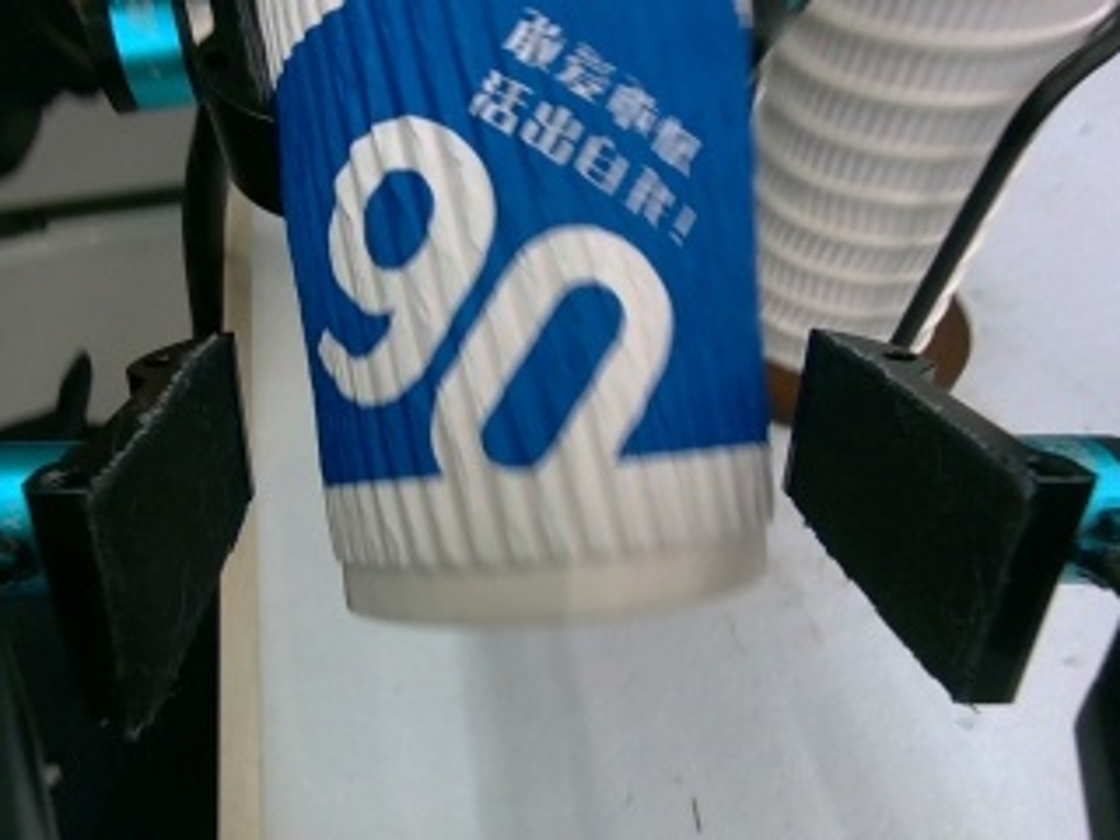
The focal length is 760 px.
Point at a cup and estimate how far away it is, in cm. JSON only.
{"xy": [516, 134], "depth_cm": 9.3}
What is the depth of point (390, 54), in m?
0.10
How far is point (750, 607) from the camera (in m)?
0.23
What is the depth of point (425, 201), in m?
0.10
